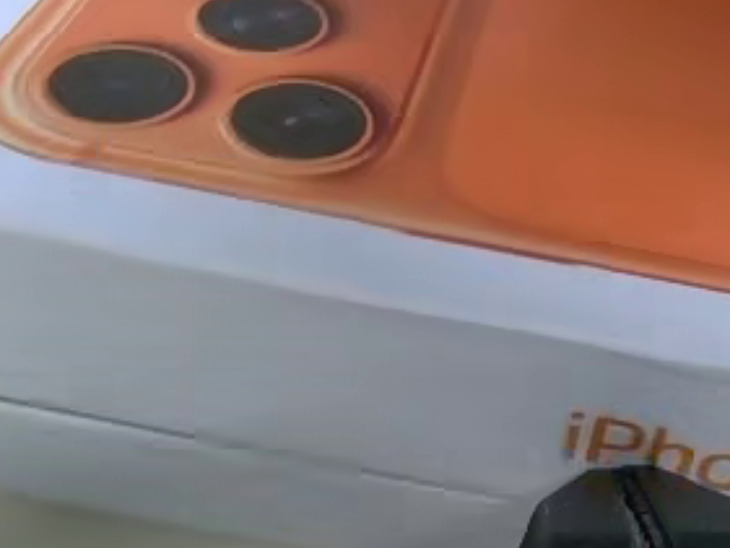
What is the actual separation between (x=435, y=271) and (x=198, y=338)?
0.023m

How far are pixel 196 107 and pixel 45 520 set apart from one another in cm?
5.1

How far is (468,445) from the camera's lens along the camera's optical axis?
0.099 m

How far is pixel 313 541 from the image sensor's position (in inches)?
4.45

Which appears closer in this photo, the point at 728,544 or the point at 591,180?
the point at 728,544

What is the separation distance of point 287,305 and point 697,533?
40 mm

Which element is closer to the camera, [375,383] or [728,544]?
[728,544]

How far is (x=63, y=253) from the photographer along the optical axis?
9.5 centimetres

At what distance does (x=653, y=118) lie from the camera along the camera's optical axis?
110 millimetres

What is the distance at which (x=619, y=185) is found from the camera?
3.95 inches

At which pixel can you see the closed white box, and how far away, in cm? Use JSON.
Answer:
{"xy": [219, 411], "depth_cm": 10.4}

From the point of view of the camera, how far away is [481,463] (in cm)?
10.0

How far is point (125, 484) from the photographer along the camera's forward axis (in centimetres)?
11.4

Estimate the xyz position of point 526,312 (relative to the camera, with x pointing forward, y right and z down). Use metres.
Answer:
(0.087, 0.014, 0.003)

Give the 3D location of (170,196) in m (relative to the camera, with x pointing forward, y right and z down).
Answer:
(0.099, -0.017, -0.007)

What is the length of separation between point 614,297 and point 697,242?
0.46 inches

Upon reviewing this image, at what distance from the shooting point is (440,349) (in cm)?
9.0

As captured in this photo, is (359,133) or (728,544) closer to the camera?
(728,544)
